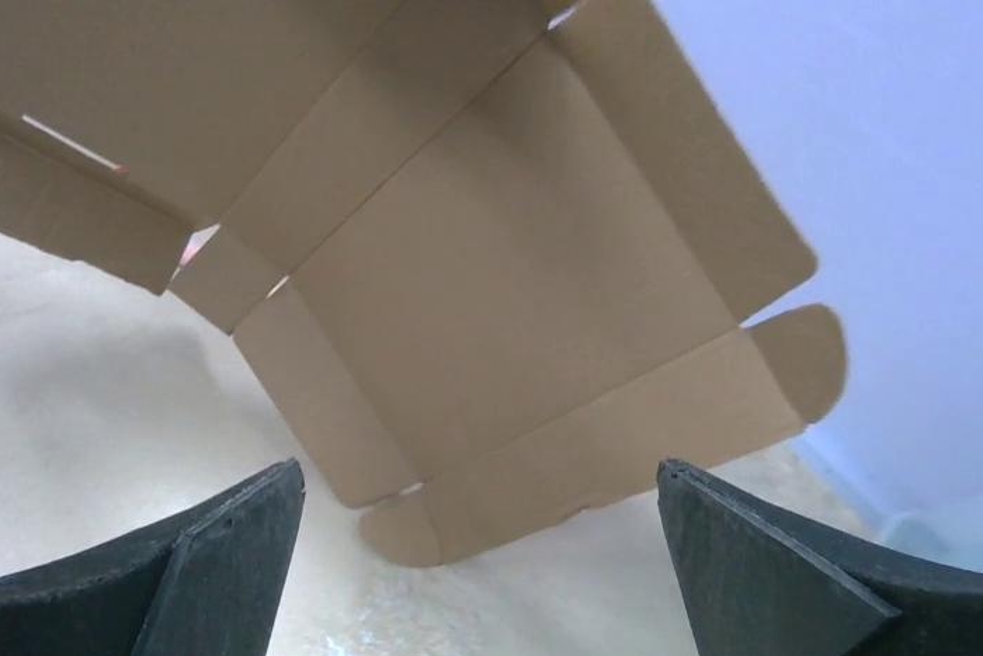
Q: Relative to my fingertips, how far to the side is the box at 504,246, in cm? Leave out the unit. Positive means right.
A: 1.1
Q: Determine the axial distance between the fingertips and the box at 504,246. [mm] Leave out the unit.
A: 178
